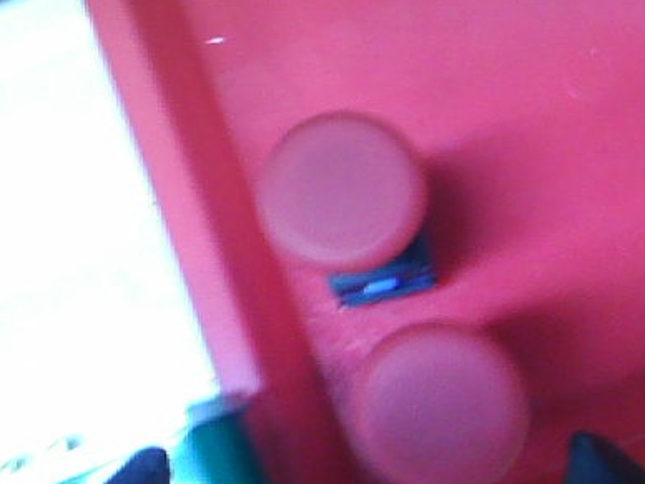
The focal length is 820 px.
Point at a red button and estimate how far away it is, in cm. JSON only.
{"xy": [341, 187], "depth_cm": 18.1}
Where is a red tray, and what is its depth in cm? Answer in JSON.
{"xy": [644, 92], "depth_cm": 25.1}
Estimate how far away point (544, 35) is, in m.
0.259
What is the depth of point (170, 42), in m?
0.257
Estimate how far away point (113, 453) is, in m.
0.186
